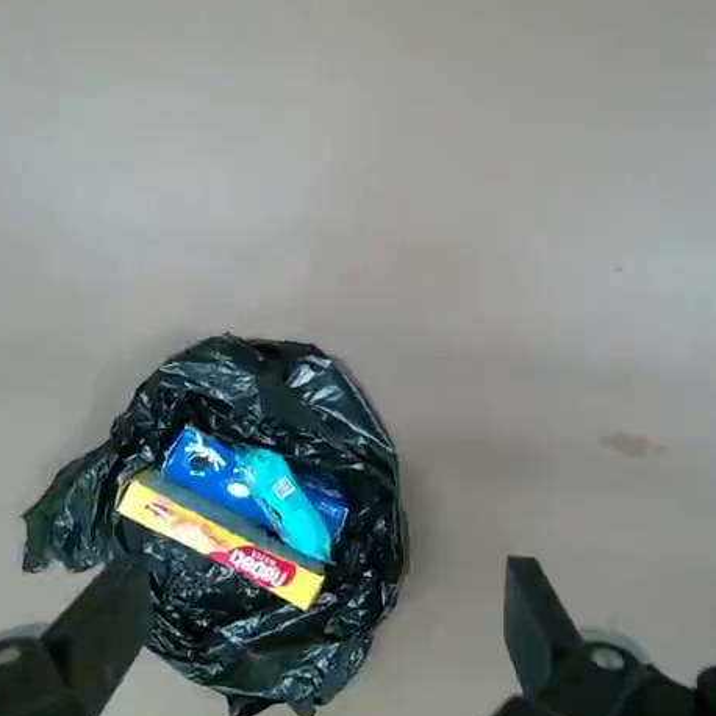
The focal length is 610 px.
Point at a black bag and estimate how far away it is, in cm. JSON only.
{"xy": [282, 396], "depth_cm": 54.0}
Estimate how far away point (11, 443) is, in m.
0.630
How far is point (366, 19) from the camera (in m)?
0.570
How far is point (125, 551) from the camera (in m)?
0.644
